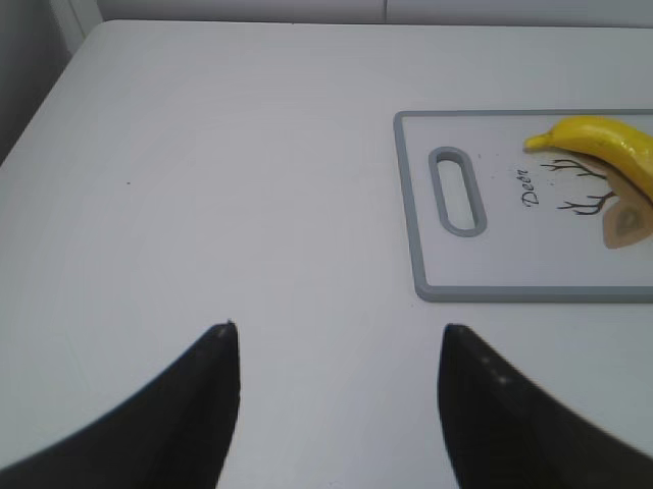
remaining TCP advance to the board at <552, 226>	12 in.
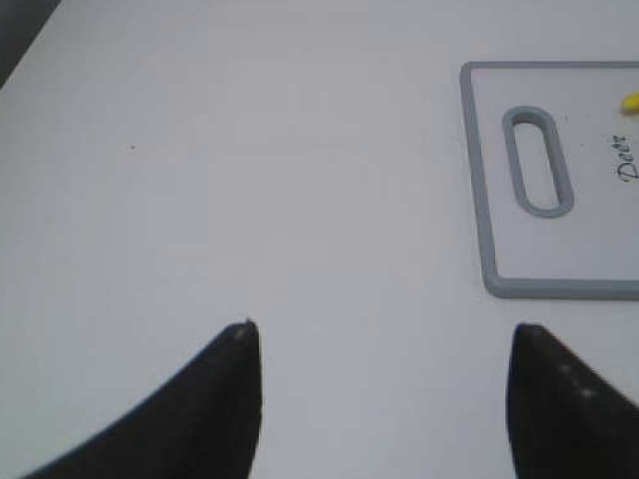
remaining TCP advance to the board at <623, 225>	11 in.
